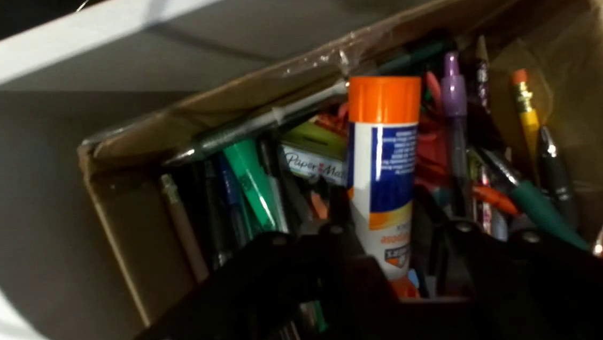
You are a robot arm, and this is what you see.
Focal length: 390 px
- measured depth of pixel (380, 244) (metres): 0.143
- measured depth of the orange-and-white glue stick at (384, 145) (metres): 0.133
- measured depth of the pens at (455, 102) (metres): 0.165
